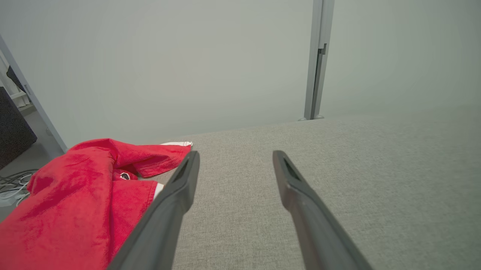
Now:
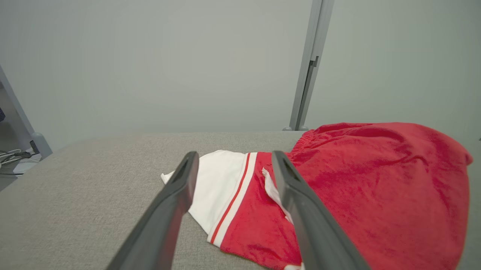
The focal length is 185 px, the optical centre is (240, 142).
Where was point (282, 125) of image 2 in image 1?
[297, 116]
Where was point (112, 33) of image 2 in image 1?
[128, 49]
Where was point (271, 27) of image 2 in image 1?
[276, 22]
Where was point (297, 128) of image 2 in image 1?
[312, 117]
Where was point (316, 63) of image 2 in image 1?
[325, 50]
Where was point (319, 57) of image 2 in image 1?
[327, 44]
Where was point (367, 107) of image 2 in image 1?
[383, 89]
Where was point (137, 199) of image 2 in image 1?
hidden
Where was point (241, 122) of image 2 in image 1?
[255, 118]
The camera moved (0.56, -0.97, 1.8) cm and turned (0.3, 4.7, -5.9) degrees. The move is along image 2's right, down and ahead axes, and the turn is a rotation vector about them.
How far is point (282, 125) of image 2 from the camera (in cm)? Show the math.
Match in image 1: (297, 116)
Lens distortion: small
Without the rotation = (297, 116) rotated by (-0.3, -4.7, 5.9) degrees = (283, 123)
Parallax in y = 123 - 125 = -2 px, too small to triangulate
Depth: about 74.4 cm
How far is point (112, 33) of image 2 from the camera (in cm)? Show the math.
Match in image 1: (128, 49)
Lens distortion: small
Without the rotation = (128, 49) rotated by (-0.3, -4.7, 5.9) degrees = (117, 33)
Parallax in x = 117 - 112 = 5 px, too small to triangulate
Depth: about 52.0 cm
